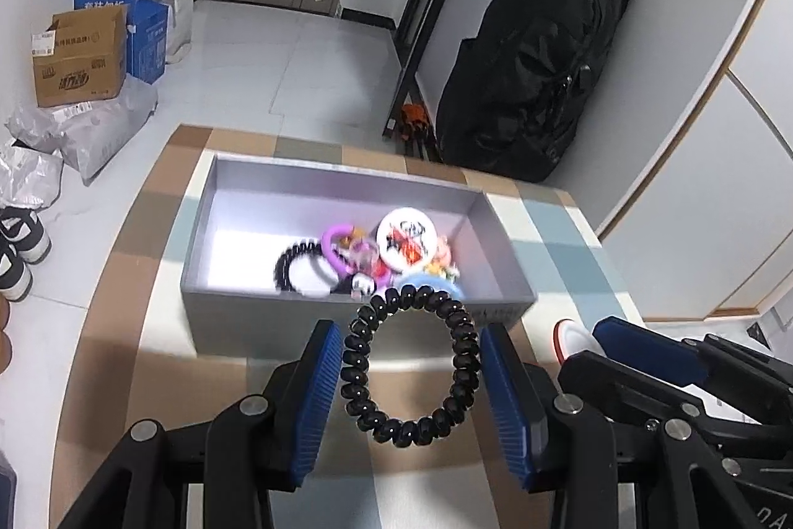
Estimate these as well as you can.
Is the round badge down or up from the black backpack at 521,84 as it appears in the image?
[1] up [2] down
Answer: [2] down
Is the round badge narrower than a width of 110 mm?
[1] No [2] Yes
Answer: [2] Yes
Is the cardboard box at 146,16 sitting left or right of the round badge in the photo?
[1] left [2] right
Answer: [1] left
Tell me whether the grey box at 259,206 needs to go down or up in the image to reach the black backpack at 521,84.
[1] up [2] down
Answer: [1] up
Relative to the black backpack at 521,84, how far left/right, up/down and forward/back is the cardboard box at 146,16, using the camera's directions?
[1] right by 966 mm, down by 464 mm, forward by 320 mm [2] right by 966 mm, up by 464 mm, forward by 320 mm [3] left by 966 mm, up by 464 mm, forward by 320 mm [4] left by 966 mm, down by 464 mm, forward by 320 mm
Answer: [3] left by 966 mm, up by 464 mm, forward by 320 mm
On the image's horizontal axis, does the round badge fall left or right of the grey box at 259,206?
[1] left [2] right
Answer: [2] right
